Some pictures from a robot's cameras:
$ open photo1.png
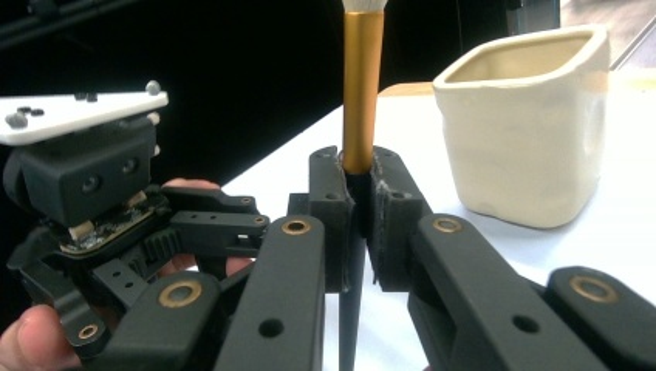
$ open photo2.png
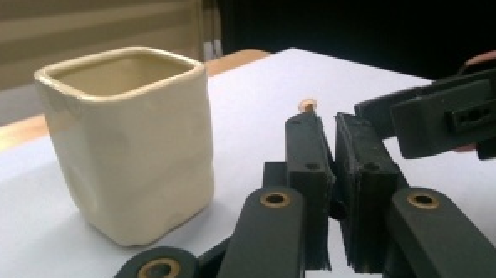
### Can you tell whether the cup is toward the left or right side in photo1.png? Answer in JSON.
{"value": "right"}

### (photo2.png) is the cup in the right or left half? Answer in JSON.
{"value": "left"}

